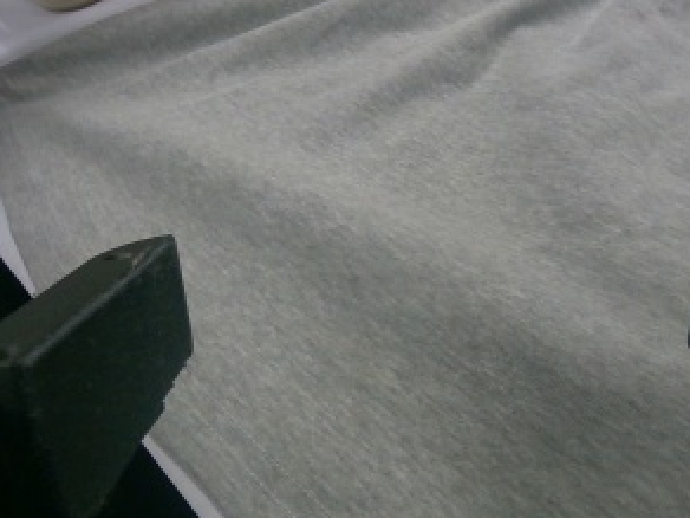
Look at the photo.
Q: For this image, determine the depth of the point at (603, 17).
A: Somewhere near 24.6 centimeters.
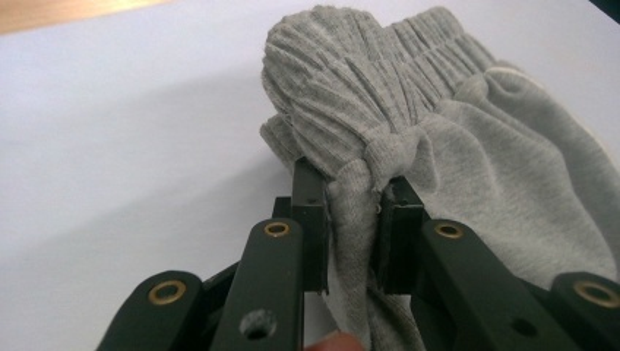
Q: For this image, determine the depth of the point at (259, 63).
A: Somewhere near 19.2 centimeters.
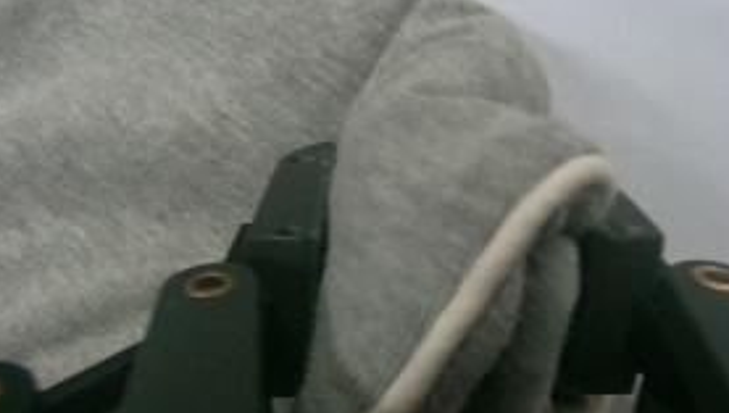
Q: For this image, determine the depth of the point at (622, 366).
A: Somewhere near 7.5 centimeters.
